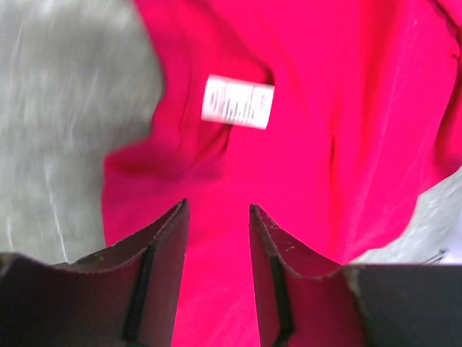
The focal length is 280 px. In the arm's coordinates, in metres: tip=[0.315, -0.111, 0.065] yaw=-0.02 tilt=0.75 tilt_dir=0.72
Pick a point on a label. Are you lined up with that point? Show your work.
Label: at (233, 101)
Going straight down, the gripper lands at: (179, 177)
Gap right in the picture ≈ 0.036 m
Gap up in the picture ≈ 0.048 m
Picture right, in the arm's axes = (cos(yaw), sin(yaw)) = (cos(-0.02), sin(-0.02)) = (1.000, -0.020)
Picture up, in the arm's axes = (-sin(yaw), cos(yaw)) = (0.020, 1.000)
Move = gap right × picture right + gap up × picture up = 0.036 × (1.000, -0.020) + 0.048 × (0.020, 1.000) = (0.037, 0.047) m
Goal = tip + move = (0.315, -0.111) + (0.037, 0.047) = (0.352, -0.064) m
Distance to move = √(0.037² + 0.047²) = 0.060 m
Lined up (within 0.02 m)? 0.060 ≥ 0.02, so no
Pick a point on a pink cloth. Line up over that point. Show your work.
Pink cloth: at (362, 135)
Going straight down, the gripper lands at: (179, 177)
Gap right in the picture ≈ 0.172 m
Gap up in the picture ≈ 0.009 m
Picture right, in the arm's axes = (cos(yaw), sin(yaw)) = (cos(-0.02), sin(-0.02)) = (1.000, -0.020)
Picture up, in the arm's axes = (-sin(yaw), cos(yaw)) = (0.020, 1.000)
Move = gap right × picture right + gap up × picture up = 0.172 × (1.000, -0.020) + 0.009 × (0.020, 1.000) = (0.172, 0.006) m
Goal = tip + move = (0.315, -0.111) + (0.172, 0.006) = (0.487, -0.105) m
Distance to move = √(0.172² + 0.006²) = 0.172 m
Lined up before moving (within 0.02 m)? 0.172 ≥ 0.02, so no
